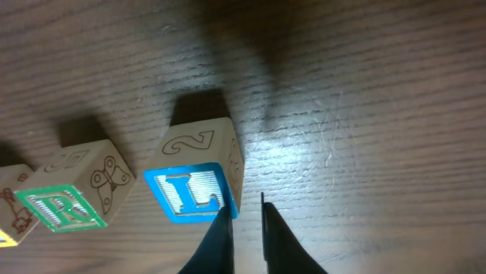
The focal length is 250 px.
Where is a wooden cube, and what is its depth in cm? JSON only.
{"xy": [74, 191], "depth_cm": 9.8}
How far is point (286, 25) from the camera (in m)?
0.085
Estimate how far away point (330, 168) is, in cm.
11.8
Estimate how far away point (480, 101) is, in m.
0.094
